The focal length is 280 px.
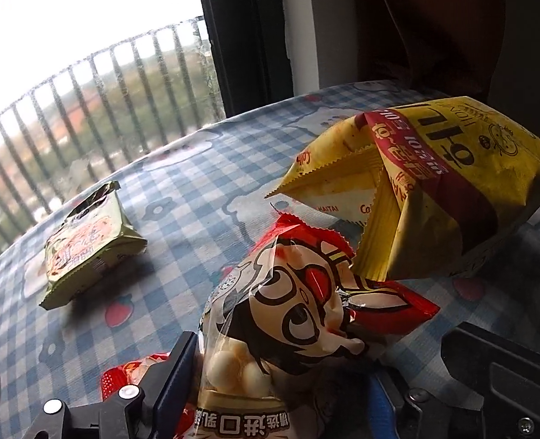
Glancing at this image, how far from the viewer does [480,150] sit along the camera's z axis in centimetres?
9.7

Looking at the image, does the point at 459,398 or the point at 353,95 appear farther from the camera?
the point at 353,95

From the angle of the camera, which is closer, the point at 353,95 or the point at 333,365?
the point at 333,365

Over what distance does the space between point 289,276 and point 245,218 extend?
0.113m

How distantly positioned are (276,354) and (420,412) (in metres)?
0.047

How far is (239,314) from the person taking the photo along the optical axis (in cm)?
7.9

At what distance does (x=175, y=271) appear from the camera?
0.171 metres

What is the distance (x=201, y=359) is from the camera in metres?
0.090

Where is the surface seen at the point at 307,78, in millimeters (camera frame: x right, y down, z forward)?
(68, -271, 478)

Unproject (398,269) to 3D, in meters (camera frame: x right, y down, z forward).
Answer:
(0.042, 0.015, 0.083)

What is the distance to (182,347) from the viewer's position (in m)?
0.089

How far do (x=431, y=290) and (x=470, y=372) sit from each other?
0.086 meters

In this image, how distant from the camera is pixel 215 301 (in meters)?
0.096

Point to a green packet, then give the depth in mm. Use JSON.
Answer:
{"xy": [89, 255], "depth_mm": 162}

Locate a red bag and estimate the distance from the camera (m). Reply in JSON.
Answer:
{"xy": [297, 314], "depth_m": 0.082}

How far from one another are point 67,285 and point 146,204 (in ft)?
0.347

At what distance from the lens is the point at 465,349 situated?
0.191ft

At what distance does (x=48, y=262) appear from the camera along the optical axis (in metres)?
0.167

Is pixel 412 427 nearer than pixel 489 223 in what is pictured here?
Yes
